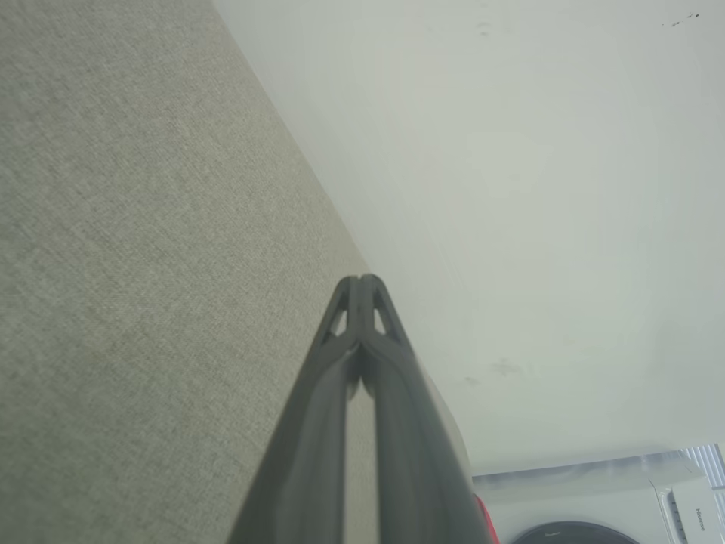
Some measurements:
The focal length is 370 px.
Give me the direct distance from the spot at column 96, row 294 to the spot at column 576, row 118.
A. 6.84 m
B. 3.11 m
C. 1.41 m
D. 0.64 m
D
Determine the additional camera distance of the spot at column 576, row 118 over the spot at column 84, row 194.
A. 0.38 m
B. 0.20 m
A
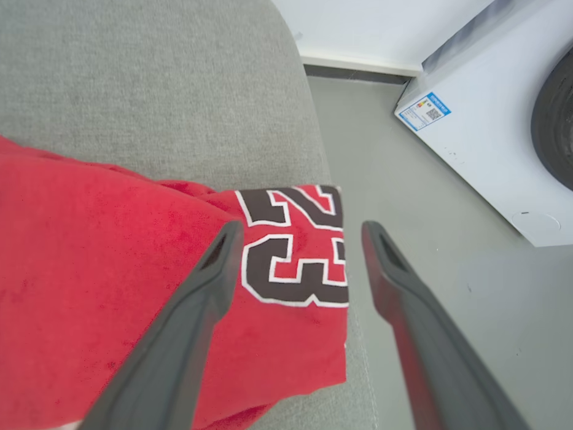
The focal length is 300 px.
Give me the direct distance from the garment @ column 61, row 252 to the white washing machine @ column 491, row 154.
A. 1.43 m
B. 0.85 m
B
Determine the additional camera distance of the white washing machine @ column 491, row 154 over the spot at column 19, row 10.
A. 0.25 m
B. 0.53 m
C. 1.13 m
B
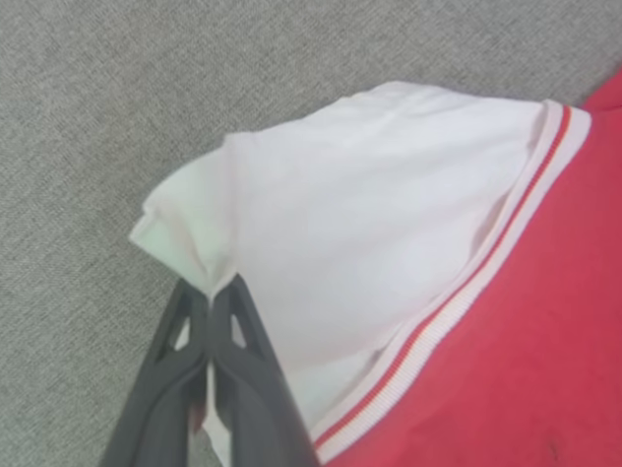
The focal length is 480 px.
Give me the direct distance from the sleeve @ column 360, row 208 to the spot at column 66, row 176.
A. 0.10 m
B. 0.39 m
C. 0.20 m
D. 0.05 m
A
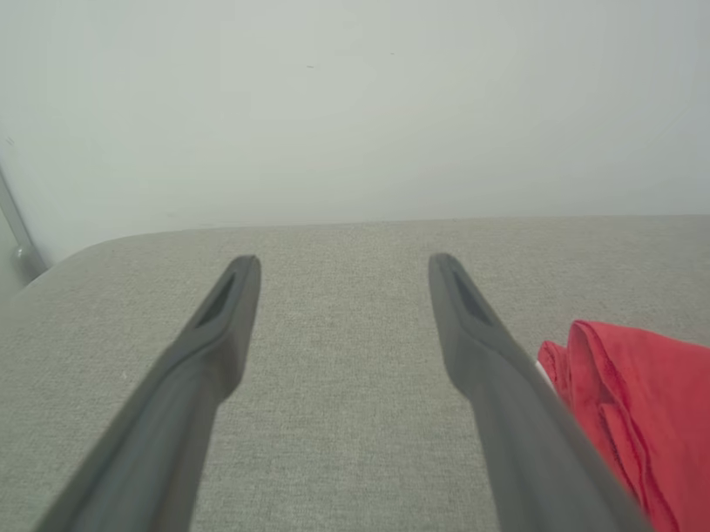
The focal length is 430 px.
Give me the direct distance from the spot at column 505, row 137 to the spot at column 472, row 16.
A. 0.11 m
B. 0.18 m
B
